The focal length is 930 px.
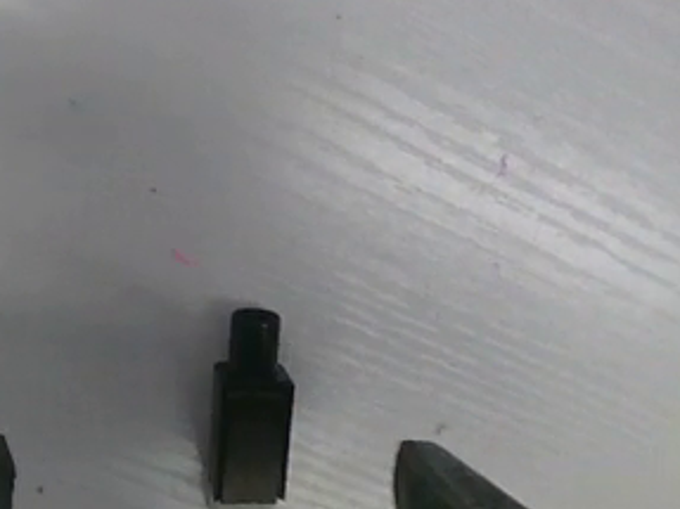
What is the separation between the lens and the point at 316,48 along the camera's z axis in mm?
160

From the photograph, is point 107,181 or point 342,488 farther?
point 342,488

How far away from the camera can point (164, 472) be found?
167 mm

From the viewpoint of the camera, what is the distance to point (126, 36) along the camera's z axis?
5.94 inches

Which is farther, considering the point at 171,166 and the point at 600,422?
the point at 600,422

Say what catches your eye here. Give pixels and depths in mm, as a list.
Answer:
- white table (612, 60): 175 mm

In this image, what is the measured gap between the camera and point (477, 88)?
0.169m

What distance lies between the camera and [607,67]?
0.573 ft

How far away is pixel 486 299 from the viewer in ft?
0.583

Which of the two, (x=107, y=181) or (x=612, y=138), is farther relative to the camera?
(x=612, y=138)

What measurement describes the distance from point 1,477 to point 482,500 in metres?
0.073

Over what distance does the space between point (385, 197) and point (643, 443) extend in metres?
0.077

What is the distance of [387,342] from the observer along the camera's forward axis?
0.174m

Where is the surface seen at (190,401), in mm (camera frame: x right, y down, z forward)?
(-27, 27, 166)

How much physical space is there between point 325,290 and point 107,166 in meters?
0.044

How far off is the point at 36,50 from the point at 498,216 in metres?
0.086

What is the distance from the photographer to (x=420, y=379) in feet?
0.583

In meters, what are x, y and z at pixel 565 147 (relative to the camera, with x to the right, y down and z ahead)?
(0.040, -0.019, 0.176)
